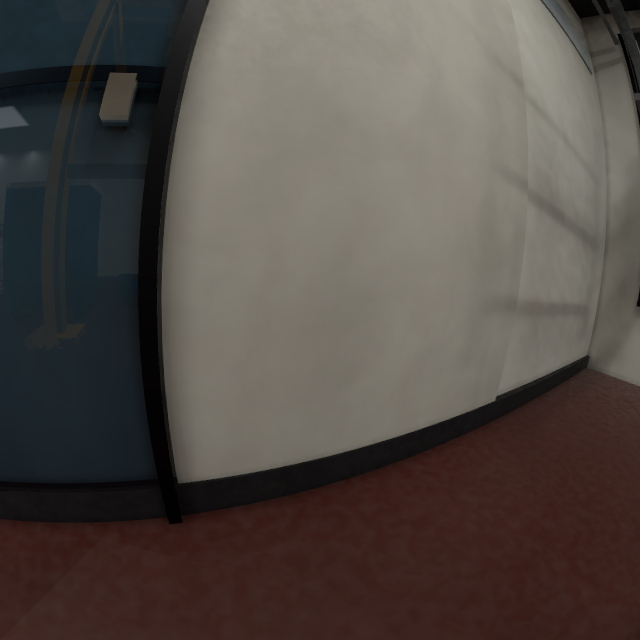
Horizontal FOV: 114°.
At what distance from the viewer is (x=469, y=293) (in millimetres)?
1113

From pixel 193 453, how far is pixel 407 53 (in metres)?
1.348

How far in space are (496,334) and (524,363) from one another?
53.4 centimetres

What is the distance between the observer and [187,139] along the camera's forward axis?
57.0cm

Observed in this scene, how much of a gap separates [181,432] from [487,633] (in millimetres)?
893

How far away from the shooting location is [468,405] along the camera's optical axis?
1.299 metres

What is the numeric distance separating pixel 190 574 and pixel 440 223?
1.229m

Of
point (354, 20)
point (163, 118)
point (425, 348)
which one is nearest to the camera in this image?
point (163, 118)

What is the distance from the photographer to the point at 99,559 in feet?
1.662

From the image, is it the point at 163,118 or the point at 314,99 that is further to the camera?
the point at 314,99

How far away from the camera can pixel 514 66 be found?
103.1cm

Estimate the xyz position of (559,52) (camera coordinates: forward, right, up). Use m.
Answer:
(1.340, 1.834, 2.048)

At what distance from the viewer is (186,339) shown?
2.212 ft

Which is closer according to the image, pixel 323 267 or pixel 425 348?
pixel 323 267

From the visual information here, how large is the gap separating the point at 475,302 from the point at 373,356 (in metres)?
0.517

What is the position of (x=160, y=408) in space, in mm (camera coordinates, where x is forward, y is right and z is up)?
(636, -355, -197)

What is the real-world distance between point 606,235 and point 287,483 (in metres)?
3.475

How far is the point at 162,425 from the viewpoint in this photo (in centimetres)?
64.5

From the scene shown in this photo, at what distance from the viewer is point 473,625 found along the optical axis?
1.420ft

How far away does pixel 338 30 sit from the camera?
2.106 feet

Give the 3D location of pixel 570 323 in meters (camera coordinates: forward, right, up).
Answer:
(1.931, 1.909, -0.027)

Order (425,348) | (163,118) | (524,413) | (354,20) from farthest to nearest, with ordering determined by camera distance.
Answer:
(524,413), (425,348), (354,20), (163,118)

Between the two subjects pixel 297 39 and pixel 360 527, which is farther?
pixel 360 527
